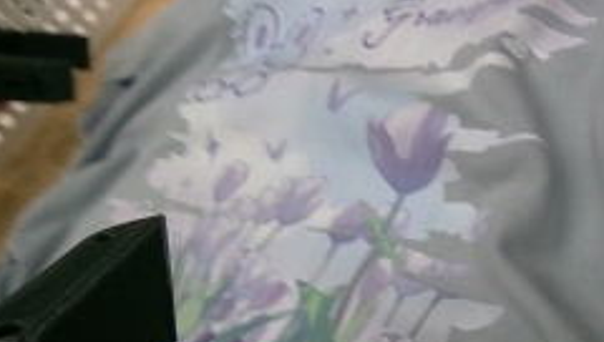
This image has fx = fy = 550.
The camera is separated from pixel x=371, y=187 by 0.193m.
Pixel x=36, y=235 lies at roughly 0.315m from the camera.
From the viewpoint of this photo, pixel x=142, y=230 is 0.091m away.
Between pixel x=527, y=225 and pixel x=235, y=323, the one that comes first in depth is pixel x=527, y=225.
